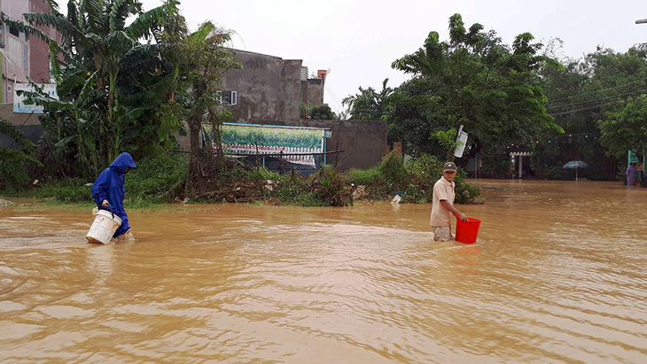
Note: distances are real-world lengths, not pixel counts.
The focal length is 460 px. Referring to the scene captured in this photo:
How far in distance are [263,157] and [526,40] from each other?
10.5 m

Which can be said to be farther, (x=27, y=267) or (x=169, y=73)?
(x=169, y=73)

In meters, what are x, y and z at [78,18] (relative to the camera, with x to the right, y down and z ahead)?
(-7.61, -5.09, 14.32)

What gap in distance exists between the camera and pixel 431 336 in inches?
127

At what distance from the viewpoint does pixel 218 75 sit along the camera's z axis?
13.7 m

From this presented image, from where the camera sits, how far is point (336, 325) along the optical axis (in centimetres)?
339

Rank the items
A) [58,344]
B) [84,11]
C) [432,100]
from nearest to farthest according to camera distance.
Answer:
[58,344] < [84,11] < [432,100]

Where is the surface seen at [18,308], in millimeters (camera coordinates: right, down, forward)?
(-2388, 991, 3605)

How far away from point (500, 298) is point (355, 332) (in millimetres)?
1634

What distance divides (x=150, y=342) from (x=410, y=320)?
1893 mm

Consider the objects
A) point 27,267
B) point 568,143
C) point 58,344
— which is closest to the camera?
point 58,344

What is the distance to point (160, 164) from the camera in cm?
1438

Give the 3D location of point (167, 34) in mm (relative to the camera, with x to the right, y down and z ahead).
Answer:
(-4543, -4273, 13391)

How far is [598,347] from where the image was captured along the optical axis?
3.09 metres

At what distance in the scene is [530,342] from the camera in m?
3.14

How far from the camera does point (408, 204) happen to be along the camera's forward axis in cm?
1548

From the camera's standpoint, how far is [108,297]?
3.96 metres

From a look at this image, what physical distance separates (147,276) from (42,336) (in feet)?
5.40

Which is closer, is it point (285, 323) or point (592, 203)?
point (285, 323)

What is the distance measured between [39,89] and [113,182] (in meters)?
11.4

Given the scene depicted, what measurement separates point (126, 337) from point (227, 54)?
38.3 ft

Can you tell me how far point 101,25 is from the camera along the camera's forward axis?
13.6 metres

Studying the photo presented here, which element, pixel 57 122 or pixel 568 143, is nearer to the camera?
pixel 57 122
